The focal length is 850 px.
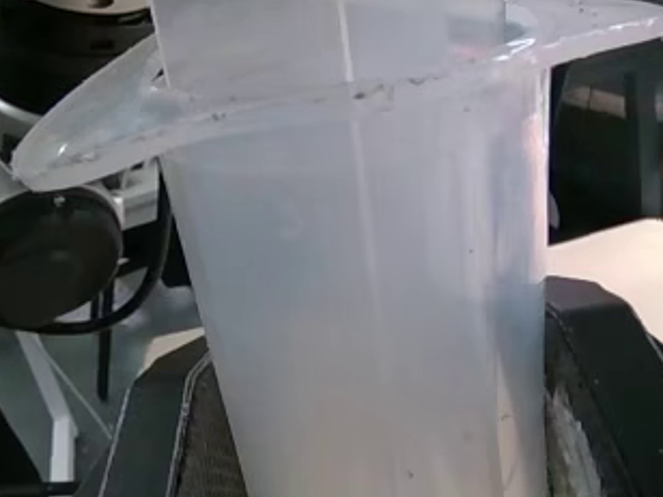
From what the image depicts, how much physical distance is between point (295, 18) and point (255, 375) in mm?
32

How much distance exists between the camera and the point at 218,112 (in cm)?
6.7

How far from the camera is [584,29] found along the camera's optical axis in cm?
7.2

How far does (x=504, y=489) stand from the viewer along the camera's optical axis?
0.083m

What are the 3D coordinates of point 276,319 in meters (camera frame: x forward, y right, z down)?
(0.074, -0.005, 0.006)

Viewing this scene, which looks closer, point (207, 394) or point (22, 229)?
point (207, 394)

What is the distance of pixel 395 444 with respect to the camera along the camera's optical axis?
7.7 cm

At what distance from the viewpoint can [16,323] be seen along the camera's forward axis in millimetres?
307

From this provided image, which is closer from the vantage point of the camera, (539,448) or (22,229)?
(539,448)

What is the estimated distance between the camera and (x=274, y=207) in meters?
0.070

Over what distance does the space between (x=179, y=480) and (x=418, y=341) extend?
23mm

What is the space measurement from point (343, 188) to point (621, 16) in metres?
0.029

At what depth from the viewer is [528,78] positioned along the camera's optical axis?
70mm

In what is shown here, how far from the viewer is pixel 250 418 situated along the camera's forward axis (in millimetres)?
81

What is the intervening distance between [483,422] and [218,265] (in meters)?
0.028

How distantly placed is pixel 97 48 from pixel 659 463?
239mm

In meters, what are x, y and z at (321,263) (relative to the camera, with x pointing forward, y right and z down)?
(0.071, -0.001, 0.001)

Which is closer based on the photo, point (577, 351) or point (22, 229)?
point (577, 351)

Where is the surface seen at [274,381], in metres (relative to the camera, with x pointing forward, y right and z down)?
(0.077, -0.005, 0.012)

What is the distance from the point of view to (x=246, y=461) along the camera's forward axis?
0.279 feet
